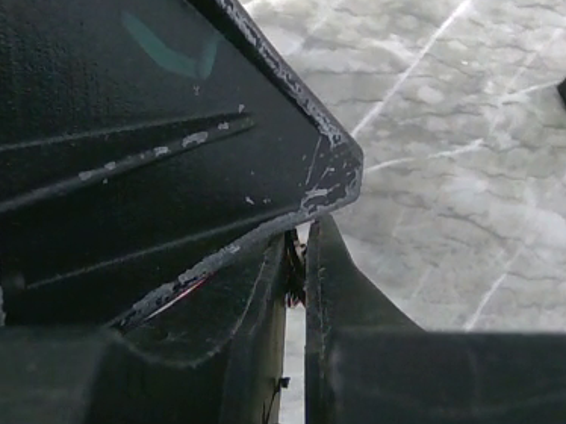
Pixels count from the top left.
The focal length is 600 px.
Question: Depth reading at the spot at pixel <501, 56>?
Answer: 22.3 centimetres.

Question: the depth at the spot at pixel <208, 314>?
Answer: 8.7 centimetres.

Question: In this picture, how far from the camera is the spot at pixel <459, 76>?
Answer: 22.4 centimetres.

Question: Distance from the spot at pixel <330, 252> to the spot at pixel <501, 56>?
Answer: 14.9 centimetres.

Question: What's the depth to the spot at pixel <9, 153>?
Answer: 7.3 centimetres.

Question: In terms of distance to the camera, which is greater: the spot at pixel <330, 252> or the spot at pixel <557, 127>?
Answer: The spot at pixel <557, 127>.

Question: Guess how far the spot at pixel <274, 187> is from the lens.
Answer: 11.2 centimetres.

